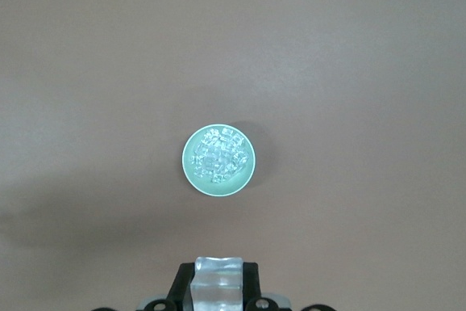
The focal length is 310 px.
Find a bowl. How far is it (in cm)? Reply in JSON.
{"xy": [218, 159], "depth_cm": 60.7}
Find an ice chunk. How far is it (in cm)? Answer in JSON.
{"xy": [217, 287], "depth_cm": 14.1}
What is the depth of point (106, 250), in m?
0.666
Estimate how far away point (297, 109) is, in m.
0.611
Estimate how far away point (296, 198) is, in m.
0.641
